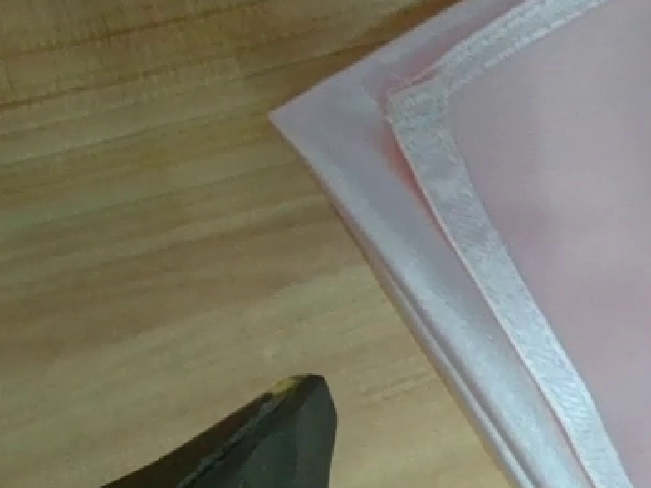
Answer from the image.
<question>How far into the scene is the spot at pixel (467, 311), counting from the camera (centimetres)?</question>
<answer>~20.2 cm</answer>
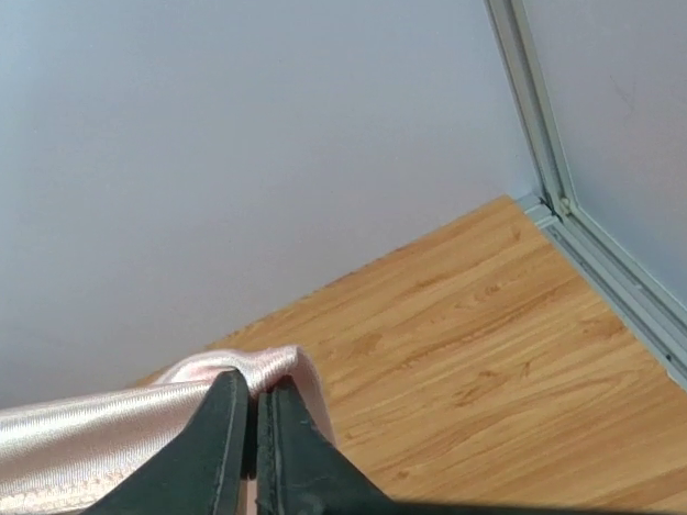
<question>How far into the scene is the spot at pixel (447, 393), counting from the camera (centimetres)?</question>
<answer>~76.3 cm</answer>
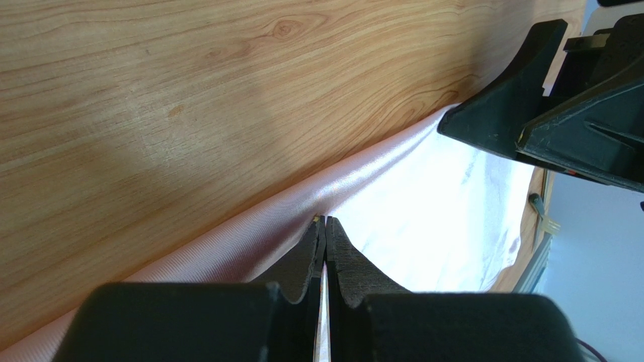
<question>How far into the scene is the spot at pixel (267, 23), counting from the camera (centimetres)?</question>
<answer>~11.2 cm</answer>
